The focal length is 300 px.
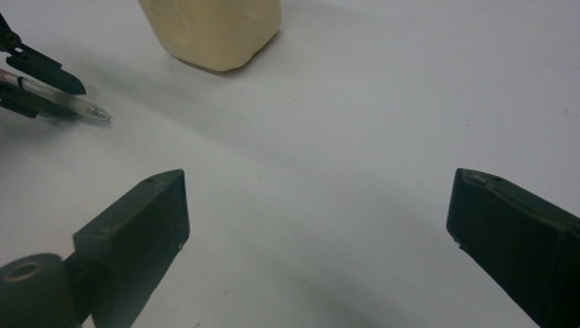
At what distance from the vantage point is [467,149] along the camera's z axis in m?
0.172

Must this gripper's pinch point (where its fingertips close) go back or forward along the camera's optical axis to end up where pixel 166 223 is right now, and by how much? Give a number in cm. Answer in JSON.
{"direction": "back", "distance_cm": 3.2}

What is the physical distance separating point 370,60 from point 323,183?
0.370ft

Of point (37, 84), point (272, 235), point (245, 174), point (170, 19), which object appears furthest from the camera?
point (37, 84)

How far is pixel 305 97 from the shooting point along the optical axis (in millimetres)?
208

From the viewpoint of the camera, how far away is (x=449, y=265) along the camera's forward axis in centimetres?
13.7

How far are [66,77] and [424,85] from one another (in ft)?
0.811

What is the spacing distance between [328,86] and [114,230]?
17.7 cm

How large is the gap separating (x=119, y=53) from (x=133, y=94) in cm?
6.3

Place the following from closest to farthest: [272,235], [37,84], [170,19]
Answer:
[272,235] → [170,19] → [37,84]

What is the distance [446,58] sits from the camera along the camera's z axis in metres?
0.217

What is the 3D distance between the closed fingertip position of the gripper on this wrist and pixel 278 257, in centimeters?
5.5

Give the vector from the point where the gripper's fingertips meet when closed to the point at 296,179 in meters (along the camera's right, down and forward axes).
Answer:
(-0.005, 0.003, 0.058)

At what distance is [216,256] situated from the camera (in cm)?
15.0

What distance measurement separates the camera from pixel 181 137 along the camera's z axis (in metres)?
0.197

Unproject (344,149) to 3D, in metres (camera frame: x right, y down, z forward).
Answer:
(0.033, -0.008, 0.180)

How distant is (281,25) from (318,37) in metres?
0.039

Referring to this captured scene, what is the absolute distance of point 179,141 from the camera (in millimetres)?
195

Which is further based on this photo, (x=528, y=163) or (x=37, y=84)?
(x=37, y=84)

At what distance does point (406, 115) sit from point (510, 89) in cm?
7.3

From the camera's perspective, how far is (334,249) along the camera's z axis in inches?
5.77

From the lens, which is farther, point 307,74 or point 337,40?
point 337,40

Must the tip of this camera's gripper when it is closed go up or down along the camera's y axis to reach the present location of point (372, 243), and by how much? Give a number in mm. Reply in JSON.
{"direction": "down", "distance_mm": 33}

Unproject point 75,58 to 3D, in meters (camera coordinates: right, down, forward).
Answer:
(-0.189, -0.094, 0.262)

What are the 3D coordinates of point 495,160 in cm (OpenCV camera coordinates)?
(11.6, -0.2, 16.6)

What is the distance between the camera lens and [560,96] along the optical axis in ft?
0.614

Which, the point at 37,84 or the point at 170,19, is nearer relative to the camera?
the point at 170,19
